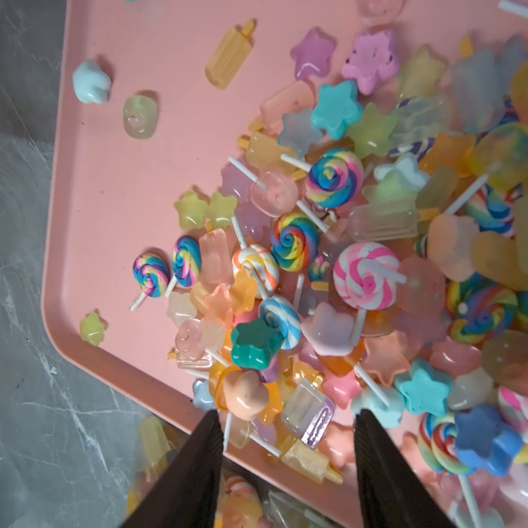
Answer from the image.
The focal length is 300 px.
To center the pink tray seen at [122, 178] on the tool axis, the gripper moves 4 inches to the left and 2 inches up.
